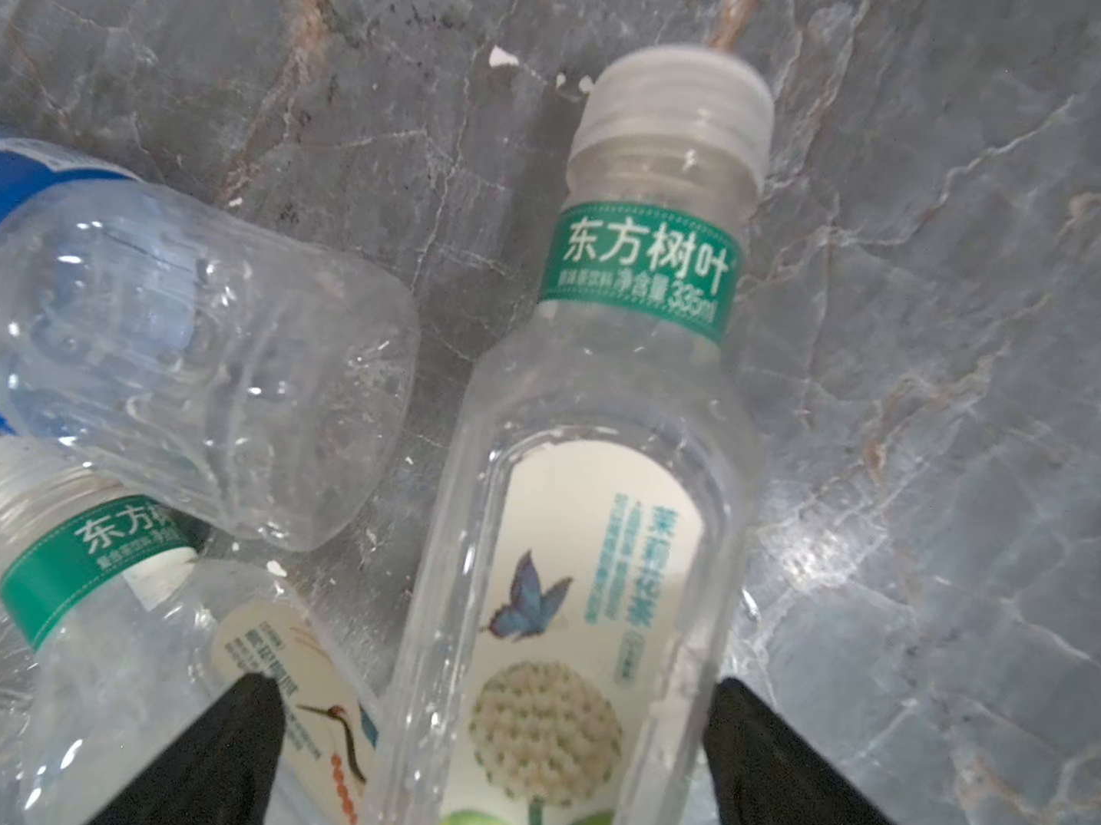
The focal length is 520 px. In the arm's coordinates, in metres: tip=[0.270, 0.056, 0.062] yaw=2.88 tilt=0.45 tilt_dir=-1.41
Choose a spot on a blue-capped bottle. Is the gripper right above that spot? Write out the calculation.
Blue-capped bottle: at (41, 288)
Spot straight below the gripper: (486, 699)
Offset right in the picture ≈ -0.085 m
Offset up in the picture ≈ 0.071 m
Picture right, in the arm's axes = (cos(yaw), sin(yaw)) = (cos(2.88), sin(2.88)) = (-0.966, 0.259)
Picture up, in the arm's axes = (-sin(yaw), cos(yaw)) = (-0.259, -0.966)
Move = offset right × picture right + offset up × picture up = -0.085 × (-0.966, 0.259) + 0.071 × (-0.259, -0.966) = (0.064, -0.091) m
New position = tip + move = (0.270, 0.056) + (0.064, -0.091) = (0.334, -0.035) m
Distance to move = √(0.064² + (-0.091)²) = 0.111 m
Lined up (within 0.02 m)? 0.111 ≥ 0.02, so no
